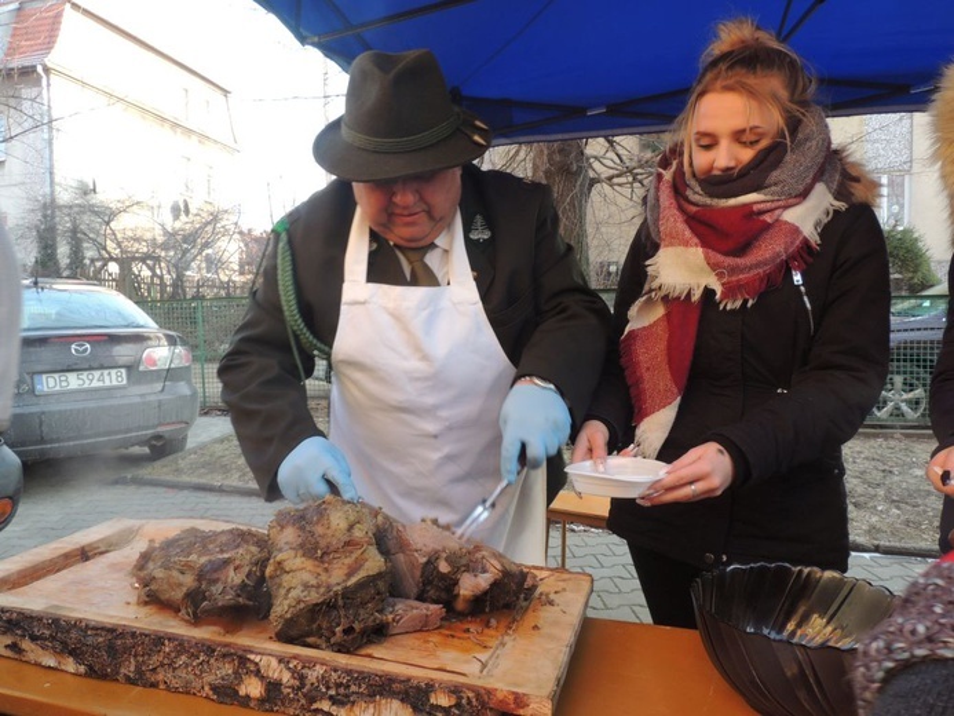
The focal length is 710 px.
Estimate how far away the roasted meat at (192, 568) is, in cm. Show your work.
Opposite edges: (132, 573), (264, 573)
Physical size ≈ 24.8 cm
Size in the image = 264 - 132 = 132 px
Distance = focal length · physical size / size in the image = 710 · 24.8 / 132 = 133.4 cm
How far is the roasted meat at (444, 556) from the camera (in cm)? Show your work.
Opposite edges: (375, 541), (532, 588)
Physical size ≈ 31.5 cm
Size in the image = √((532 - 375)² + (588 - 541)²) = 164 px
Distance = focal length · physical size / size in the image = 710 · 31.5 / 164 = 136.4 cm
